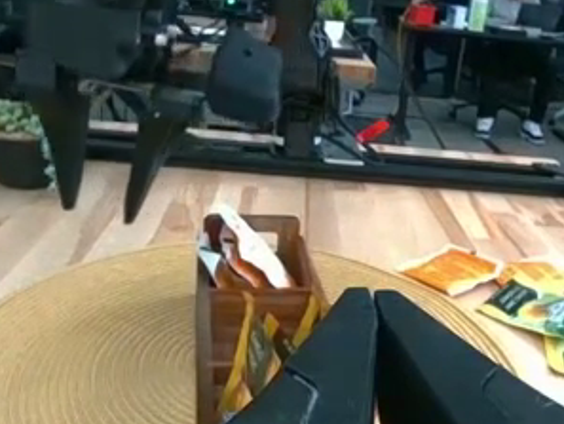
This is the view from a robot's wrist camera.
- If you measured straight from point 511,128 to point 477,187 with a ruler, what would you get (inches)? Roughly is fine. Return JSON.
- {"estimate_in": 159}
- how far between point 441,181 and point 38,280
I need it in inches. Roughly is fine. Return JSON.
- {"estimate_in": 19}
- Could you check if point 526,259 is closer to the camera than 50 in? Return JSON.
- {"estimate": true}
- Estimate how far from the lens point 107,122 is. I need it in inches. Roughly is fine. Return JSON.
- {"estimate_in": 33}
- Tell me the distance from the viewpoint to point 181,94. I need it in inches. Roughly is fine. Return JSON.
- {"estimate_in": 14}
